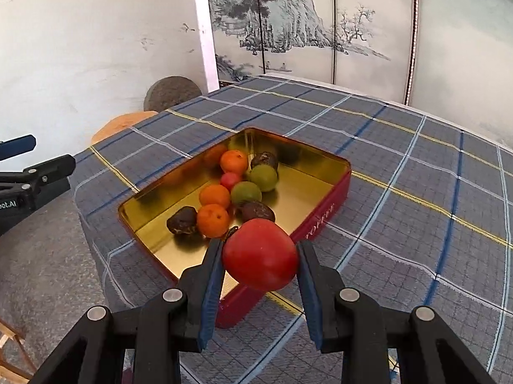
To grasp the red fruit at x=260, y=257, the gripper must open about 3 cm.
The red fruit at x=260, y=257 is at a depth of 10 cm.
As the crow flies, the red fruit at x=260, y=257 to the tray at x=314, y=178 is 27 cm.
